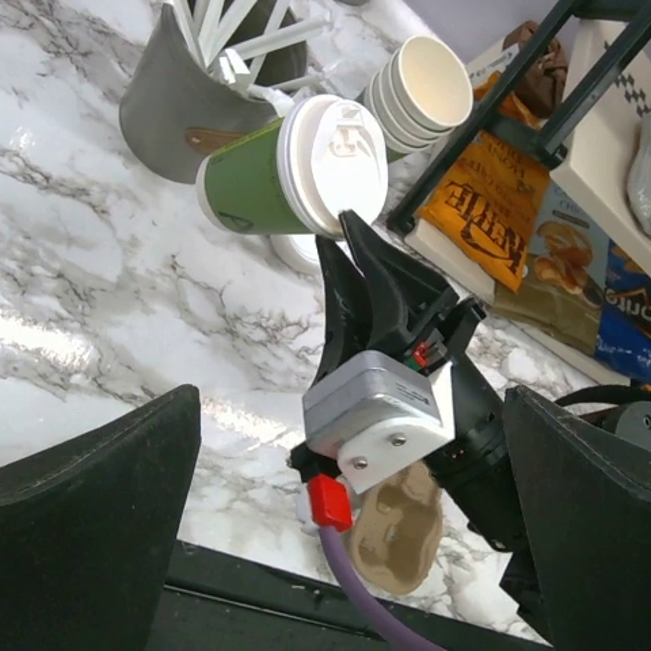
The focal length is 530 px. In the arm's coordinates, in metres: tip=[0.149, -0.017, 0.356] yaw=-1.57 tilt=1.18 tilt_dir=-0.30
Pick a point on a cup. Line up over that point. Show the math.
Cup: at (312, 166)
Where the gripper would land: (112, 427)
Gap right in the image ≈ 0.050 m
Gap up in the image ≈ 0.143 m
Image right, in the arm's axes = (cos(yaw), sin(yaw)) = (cos(-1.57), sin(-1.57)) = (0.001, -1.000)
Image up, in the arm's axes = (-sin(yaw), cos(yaw)) = (1.000, 0.001)
Move = gap right × image right + gap up × image up = 0.050 × (0.001, -1.000) + 0.143 × (1.000, 0.001) = (0.143, -0.050) m
Goal = tip + move = (0.149, -0.017) + (0.143, -0.050) = (0.292, -0.067) m
Length of the move = √(0.143² + (-0.050)²) = 0.151 m
Already lined up (within 0.02 m)? 0.151 ≥ 0.02, so no
